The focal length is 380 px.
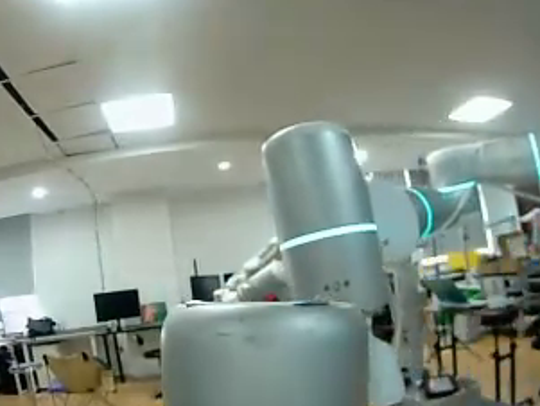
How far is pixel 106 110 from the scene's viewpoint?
112.38 inches

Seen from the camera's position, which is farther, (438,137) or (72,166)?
(438,137)

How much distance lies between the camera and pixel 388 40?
8.416 feet

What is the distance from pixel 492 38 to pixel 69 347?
5678 millimetres

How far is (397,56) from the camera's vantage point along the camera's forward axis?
2.81 meters

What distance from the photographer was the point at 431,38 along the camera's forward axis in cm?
253.9

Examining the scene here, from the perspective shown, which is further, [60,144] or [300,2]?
[60,144]

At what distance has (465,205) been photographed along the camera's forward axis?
2.205 feet

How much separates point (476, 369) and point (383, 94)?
2.69 metres

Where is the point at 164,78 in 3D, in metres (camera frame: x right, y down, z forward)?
(-0.790, -0.956, 2.689)

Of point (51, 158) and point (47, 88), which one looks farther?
point (51, 158)

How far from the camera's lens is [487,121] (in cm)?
428.0

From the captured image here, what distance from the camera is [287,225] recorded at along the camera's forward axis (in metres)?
0.35

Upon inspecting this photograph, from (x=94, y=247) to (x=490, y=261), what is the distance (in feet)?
16.63

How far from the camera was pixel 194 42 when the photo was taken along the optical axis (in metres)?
2.34

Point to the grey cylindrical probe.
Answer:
(270,399)

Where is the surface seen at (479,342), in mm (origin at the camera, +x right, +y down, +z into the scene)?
(2348, 1483, 3553)

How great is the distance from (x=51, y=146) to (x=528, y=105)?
524.8 centimetres
